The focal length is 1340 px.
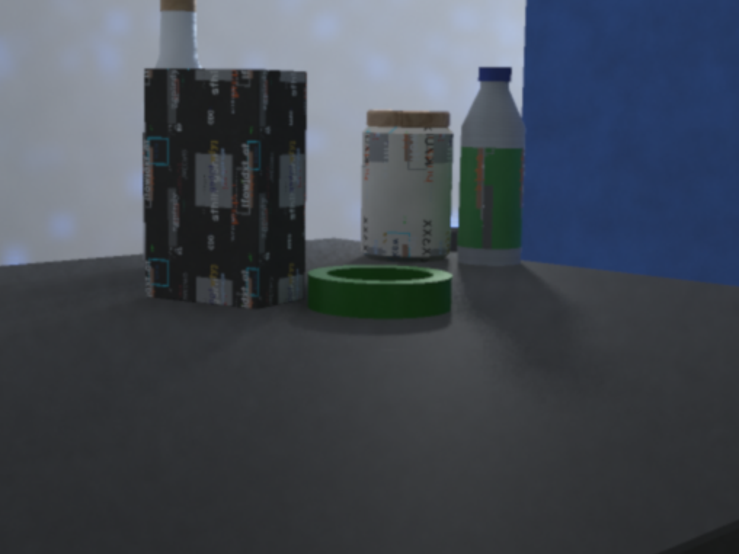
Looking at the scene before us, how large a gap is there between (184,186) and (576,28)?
30.40 inches

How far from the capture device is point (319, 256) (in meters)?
1.250

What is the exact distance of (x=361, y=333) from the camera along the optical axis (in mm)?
839

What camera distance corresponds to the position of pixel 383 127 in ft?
3.965

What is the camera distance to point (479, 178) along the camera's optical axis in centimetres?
119.6

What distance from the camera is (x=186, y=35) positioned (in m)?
1.105

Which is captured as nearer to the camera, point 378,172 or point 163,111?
point 163,111

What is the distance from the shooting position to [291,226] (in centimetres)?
95.7

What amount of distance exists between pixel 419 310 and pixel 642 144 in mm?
709

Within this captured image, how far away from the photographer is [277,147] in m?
0.933

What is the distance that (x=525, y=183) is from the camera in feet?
5.424

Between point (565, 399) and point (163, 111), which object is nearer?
point (565, 399)

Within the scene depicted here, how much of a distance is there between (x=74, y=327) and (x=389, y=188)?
0.432m

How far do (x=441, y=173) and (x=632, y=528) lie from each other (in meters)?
0.775

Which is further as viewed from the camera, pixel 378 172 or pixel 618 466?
pixel 378 172

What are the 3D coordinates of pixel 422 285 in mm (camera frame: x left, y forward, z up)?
(-36, 903, -6)

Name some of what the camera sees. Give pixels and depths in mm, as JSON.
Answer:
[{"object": "bottle", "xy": [492, 175], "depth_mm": 1192}, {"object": "box", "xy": [226, 185], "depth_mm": 930}, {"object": "jar", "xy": [406, 185], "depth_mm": 1202}]

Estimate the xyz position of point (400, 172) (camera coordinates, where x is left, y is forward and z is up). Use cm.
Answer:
(-2.8, 120.1, 9.4)
